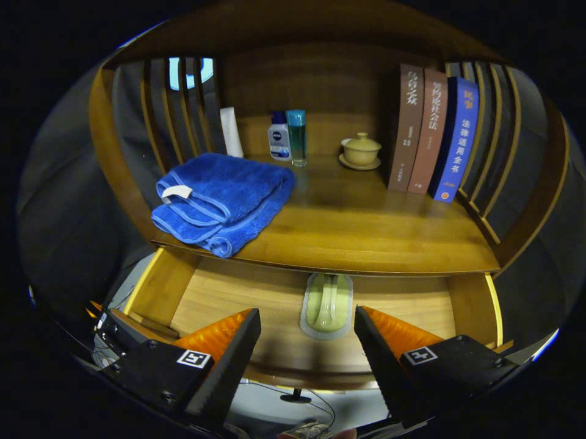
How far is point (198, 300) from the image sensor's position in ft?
0.99

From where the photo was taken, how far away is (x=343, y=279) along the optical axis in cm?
28.5

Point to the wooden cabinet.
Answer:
(114, 152)

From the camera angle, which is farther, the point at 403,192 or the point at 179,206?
the point at 403,192

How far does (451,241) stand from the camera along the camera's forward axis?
21.2 centimetres

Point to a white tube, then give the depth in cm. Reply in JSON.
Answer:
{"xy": [231, 132], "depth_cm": 40.3}

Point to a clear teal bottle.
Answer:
[297,137]

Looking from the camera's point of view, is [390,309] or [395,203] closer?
[390,309]

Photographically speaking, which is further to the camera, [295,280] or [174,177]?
[295,280]

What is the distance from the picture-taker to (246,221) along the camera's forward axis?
0.25 m

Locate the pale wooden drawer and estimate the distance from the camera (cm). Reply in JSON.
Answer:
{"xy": [279, 305], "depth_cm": 29.1}

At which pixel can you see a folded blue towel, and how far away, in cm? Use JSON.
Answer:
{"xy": [221, 201], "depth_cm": 23.9}

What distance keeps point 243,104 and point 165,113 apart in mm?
218

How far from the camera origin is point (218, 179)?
277 mm

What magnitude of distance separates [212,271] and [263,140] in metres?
0.38

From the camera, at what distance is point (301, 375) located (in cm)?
19.4

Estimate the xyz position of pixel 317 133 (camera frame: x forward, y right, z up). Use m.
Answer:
(0.438, 0.056, 0.237)

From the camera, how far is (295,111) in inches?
13.41

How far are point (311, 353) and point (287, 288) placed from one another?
13.1cm

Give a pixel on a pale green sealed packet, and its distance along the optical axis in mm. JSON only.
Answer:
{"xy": [328, 305], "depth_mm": 254}

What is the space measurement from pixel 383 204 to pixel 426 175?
103 mm

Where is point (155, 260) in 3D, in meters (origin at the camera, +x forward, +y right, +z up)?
(0.255, -0.217, -0.069)

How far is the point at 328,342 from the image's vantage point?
0.23 m
